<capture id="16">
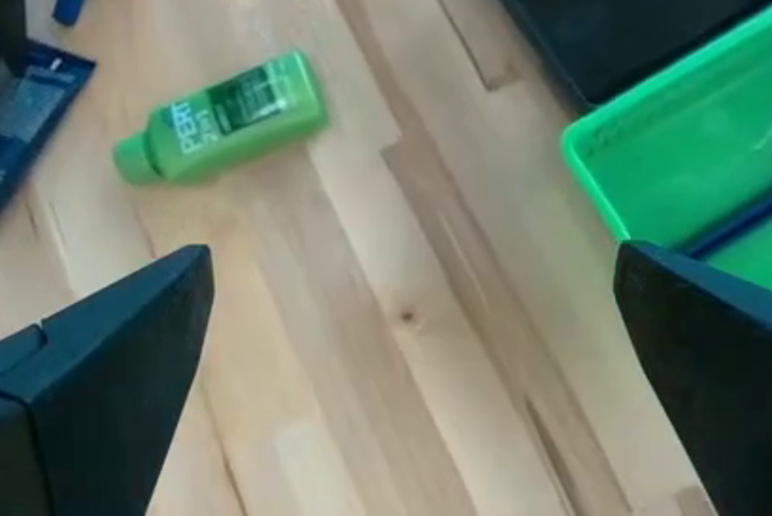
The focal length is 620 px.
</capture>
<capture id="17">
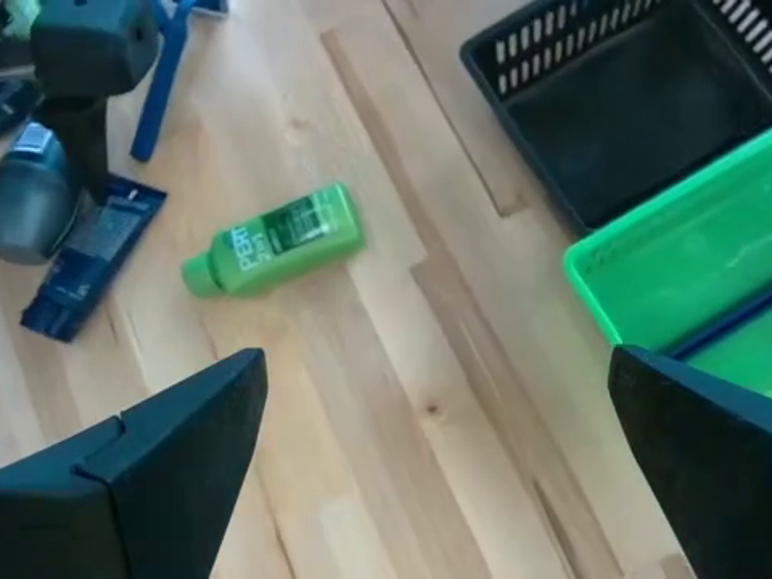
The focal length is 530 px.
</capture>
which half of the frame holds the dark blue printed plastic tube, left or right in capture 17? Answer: left
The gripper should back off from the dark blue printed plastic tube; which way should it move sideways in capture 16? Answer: right
